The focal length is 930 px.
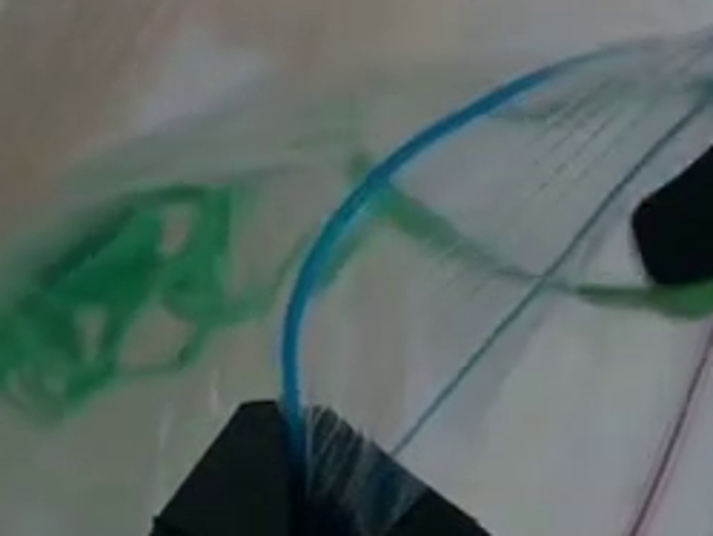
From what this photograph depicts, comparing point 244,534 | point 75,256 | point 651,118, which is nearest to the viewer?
point 244,534

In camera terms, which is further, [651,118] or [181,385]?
[651,118]

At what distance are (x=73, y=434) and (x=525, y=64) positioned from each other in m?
0.208

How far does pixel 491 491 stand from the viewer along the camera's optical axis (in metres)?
0.349

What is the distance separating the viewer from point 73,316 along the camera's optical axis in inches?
9.36

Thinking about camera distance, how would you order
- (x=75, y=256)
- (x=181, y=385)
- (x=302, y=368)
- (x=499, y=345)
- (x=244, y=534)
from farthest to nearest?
1. (x=499, y=345)
2. (x=302, y=368)
3. (x=181, y=385)
4. (x=75, y=256)
5. (x=244, y=534)

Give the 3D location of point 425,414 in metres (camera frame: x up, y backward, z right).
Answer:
(-0.050, -0.325, 0.022)

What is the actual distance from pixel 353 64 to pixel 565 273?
12.5 centimetres

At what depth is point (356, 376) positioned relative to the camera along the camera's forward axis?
0.997ft

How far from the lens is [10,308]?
0.226 m

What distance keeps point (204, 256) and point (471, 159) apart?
0.369 ft

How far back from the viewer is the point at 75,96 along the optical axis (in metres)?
0.236

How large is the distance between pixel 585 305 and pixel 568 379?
0.029 metres

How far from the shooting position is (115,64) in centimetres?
24.3

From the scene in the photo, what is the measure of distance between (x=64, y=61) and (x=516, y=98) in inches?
6.81

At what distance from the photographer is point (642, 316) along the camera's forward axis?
1.322 ft

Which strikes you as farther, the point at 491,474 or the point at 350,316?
the point at 491,474

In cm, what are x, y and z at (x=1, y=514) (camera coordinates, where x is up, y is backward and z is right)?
(-6.3, -22.6, -9.1)

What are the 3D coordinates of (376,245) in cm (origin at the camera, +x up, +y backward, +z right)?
(0.7, -30.7, 0.5)

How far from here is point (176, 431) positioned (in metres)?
0.260

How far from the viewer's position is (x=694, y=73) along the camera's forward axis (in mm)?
417

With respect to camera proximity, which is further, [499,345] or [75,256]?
[499,345]

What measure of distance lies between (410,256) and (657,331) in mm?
143
